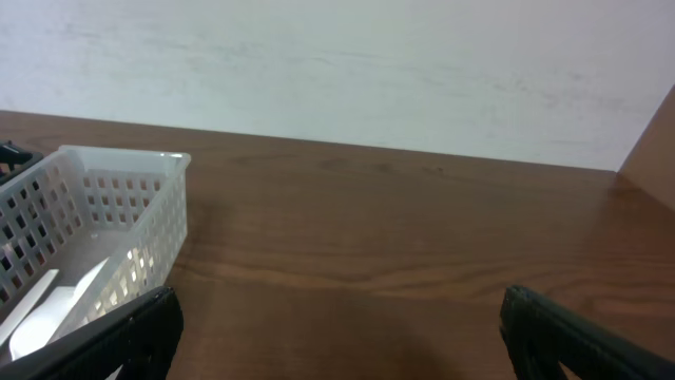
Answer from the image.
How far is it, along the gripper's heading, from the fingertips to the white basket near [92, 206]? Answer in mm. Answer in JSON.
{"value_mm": 231}
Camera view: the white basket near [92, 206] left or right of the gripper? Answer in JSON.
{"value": "left"}
